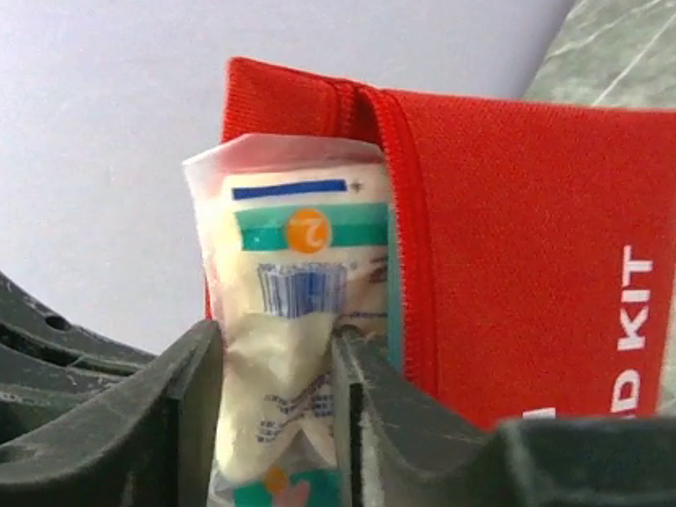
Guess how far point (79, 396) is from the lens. approximately 14.9 cm
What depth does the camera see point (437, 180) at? approximately 13.5 cm
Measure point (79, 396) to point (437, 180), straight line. approximately 9.7 cm
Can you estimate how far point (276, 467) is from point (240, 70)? approximately 8.6 cm
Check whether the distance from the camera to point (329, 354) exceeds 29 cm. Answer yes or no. no
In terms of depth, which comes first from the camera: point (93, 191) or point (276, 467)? point (276, 467)
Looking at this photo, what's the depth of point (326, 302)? approximately 13.7 cm
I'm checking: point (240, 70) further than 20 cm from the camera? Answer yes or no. no
